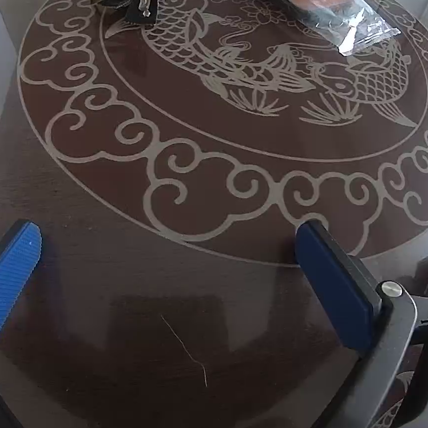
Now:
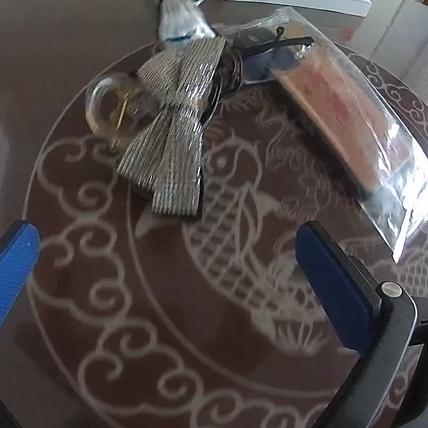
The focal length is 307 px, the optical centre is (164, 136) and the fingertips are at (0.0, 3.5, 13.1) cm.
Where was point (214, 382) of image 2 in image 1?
[171, 132]
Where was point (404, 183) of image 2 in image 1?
[345, 13]
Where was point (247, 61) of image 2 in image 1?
out of view
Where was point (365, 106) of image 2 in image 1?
out of view
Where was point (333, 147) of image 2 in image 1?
out of view
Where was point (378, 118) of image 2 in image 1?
out of view
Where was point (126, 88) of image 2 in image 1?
out of view
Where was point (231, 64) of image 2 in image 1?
out of view
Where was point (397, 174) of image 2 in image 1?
[335, 7]
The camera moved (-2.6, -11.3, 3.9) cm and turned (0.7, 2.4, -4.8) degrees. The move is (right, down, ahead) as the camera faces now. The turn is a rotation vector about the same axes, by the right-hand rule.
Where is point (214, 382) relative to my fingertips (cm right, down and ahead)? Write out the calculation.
In image 1: (171, 132)
Lens distortion: too large to triangulate
Estimated depth: about 10.5 cm
Right of the camera: about 2.3 cm
Down from the camera: about 11.2 cm
From the fingertips = (right, down, depth) - fingertips = (2.3, 11.2, 10.5) - (0.0, 3.5, 13.1) = (2.3, 7.7, -2.6) cm
If I closed now, would that point be between the fingertips? no
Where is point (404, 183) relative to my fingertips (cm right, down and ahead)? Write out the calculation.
In image 1: (345, 13)
Lens distortion: too large to triangulate
Estimated depth: about 16.0 cm
Right of the camera: about 16.4 cm
Down from the camera: about 3.2 cm
From the fingertips = (right, down, depth) - fingertips = (16.4, 3.2, 16.0) - (0.0, 3.5, 13.1) = (16.4, -0.3, 2.9) cm
If I closed now, would that point be between the fingertips? no
